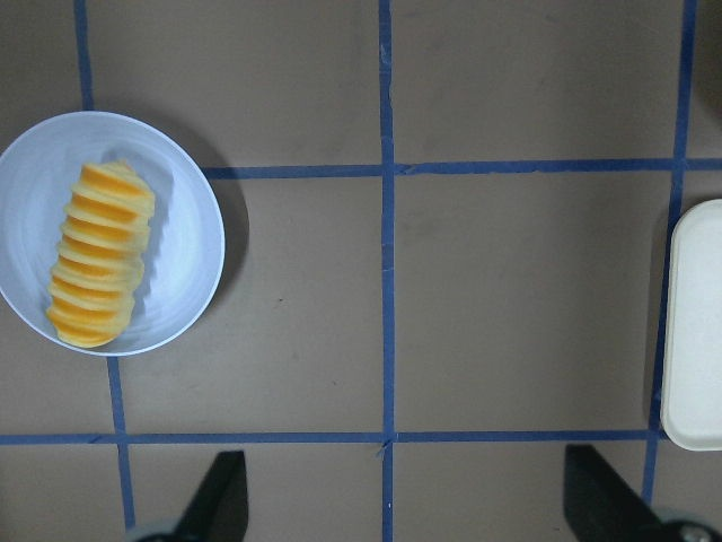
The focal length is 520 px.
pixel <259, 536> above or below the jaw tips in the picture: Below.
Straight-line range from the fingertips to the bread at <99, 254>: 33.4 centimeters.
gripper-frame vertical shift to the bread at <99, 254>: Up 4.8 centimeters.
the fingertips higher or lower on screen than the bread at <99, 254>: Lower.
